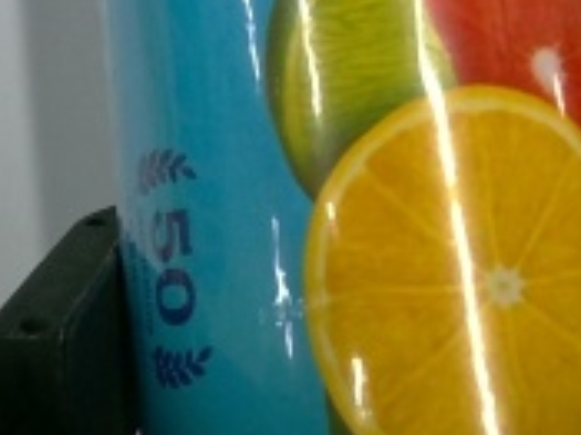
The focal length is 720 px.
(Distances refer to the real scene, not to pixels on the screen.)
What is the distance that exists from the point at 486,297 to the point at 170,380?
33 millimetres

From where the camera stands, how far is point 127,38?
0.259ft

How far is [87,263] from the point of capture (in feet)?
0.27

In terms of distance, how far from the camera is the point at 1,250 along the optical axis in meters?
0.14

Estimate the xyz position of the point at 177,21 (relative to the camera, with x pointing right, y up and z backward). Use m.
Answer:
(-0.011, 0.020, -0.074)

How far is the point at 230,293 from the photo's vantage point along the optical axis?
70 millimetres

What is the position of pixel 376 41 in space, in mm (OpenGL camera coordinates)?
(8, 17, -68)

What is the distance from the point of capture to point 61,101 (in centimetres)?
15.0

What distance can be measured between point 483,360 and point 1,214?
0.11 metres

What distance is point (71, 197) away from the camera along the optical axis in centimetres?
14.7

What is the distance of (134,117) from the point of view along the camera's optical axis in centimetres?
7.8

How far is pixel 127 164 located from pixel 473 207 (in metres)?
0.04

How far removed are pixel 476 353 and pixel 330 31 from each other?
0.03m

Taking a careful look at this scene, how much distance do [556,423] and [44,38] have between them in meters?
0.13

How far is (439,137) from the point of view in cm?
6.6

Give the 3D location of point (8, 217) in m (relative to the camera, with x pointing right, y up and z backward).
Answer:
(-0.055, 0.000, -0.144)

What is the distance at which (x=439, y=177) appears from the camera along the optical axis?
0.217 feet

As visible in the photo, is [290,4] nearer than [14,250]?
Yes

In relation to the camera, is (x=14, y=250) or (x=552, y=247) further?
(x=14, y=250)
